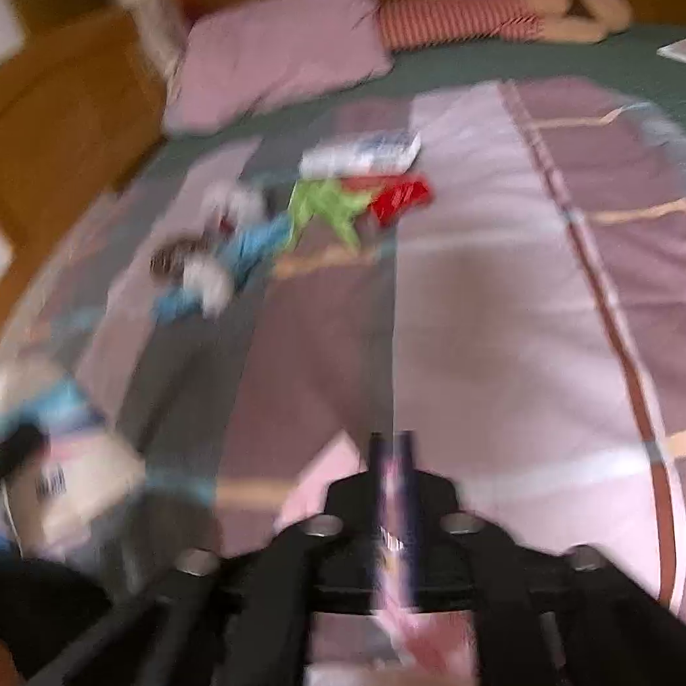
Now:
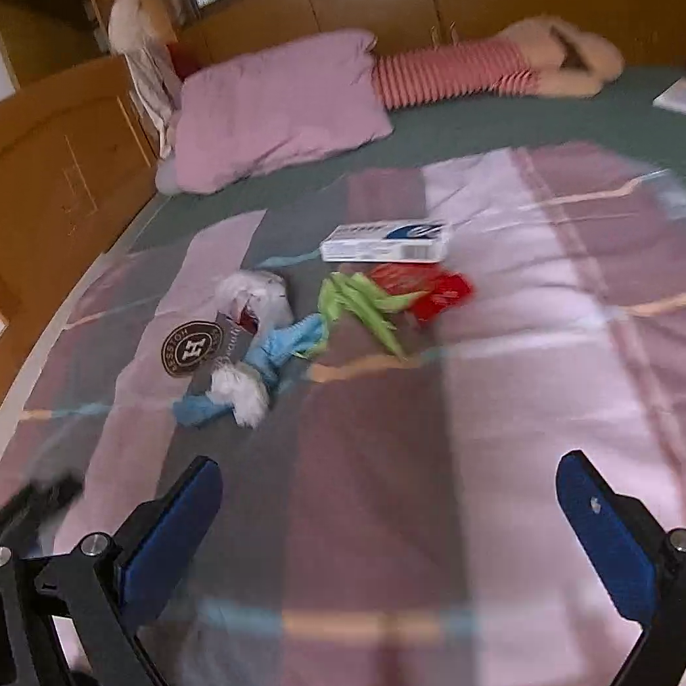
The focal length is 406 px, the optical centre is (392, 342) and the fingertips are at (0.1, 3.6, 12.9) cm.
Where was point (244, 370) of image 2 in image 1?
[213, 264]
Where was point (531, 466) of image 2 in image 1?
[471, 351]
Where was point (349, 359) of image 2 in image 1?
[310, 258]
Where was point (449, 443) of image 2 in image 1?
[391, 327]
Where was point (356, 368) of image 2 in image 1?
[315, 265]
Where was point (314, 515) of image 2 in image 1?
[259, 393]
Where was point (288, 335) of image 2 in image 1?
[258, 237]
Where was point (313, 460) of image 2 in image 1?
[265, 345]
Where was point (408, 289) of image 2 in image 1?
[368, 193]
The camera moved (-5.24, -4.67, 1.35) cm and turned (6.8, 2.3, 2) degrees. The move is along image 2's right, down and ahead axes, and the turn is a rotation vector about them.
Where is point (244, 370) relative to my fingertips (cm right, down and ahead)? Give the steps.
Same point in image 1: (213, 264)
Lens distortion: too large to triangulate
Depth by eye ≈ 30.4 cm
Right of the camera ≈ -11.6 cm
Down from the camera ≈ 2.2 cm
From the fingertips = (right, down, depth) − fingertips = (-11.6, 2.2, 30.4) − (0.1, 3.6, 12.9) = (-11.7, -1.4, 17.5) cm
Is that point where the fingertips would close? no
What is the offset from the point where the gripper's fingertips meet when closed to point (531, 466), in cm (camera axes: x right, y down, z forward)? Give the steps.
Same point in image 1: (471, 351)
Lens distortion: too large to triangulate
Depth by eye ≈ 24.5 cm
Right of the camera ≈ 9.1 cm
Down from the camera ≈ 8.1 cm
From the fingertips = (right, down, depth) − fingertips = (9.1, 8.1, 24.5) − (0.1, 3.6, 12.9) = (9.0, 4.5, 11.6) cm
Is that point where the fingertips would close? no
